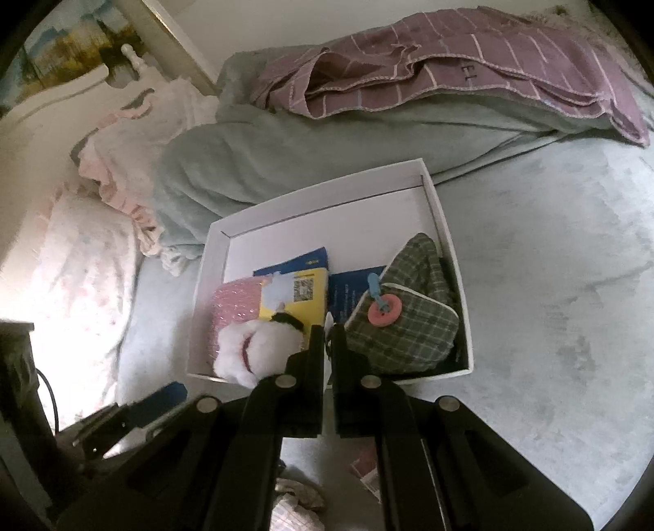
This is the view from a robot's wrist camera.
Q1. which is deeper point [431, 174] or the grey-green blanket at pixel [245, 163]
1) the grey-green blanket at pixel [245, 163] 2) point [431, 174]
A1. 1

Q2. Identify whichever of point [204, 127] and the plaid pouch at pixel [413, 327] lies farther from the camera.
1) point [204, 127] 2) the plaid pouch at pixel [413, 327]
A2. 1

Q3. For the plush at pixel [254, 351] and point [426, 213], which is farther from the camera?
1) the plush at pixel [254, 351] 2) point [426, 213]
A3. 2

